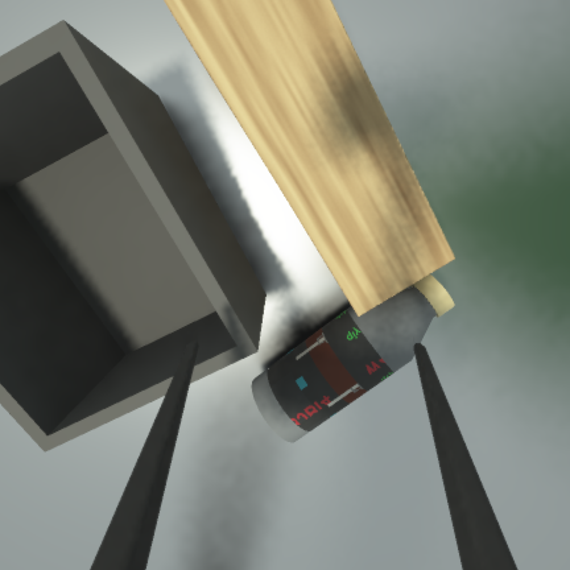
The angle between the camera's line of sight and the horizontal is 75 deg.
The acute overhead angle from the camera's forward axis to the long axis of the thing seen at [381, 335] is 53 deg.
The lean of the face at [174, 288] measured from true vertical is 90 deg.
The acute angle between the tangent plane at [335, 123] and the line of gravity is 90 deg.
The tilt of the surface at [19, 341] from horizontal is 90 deg.
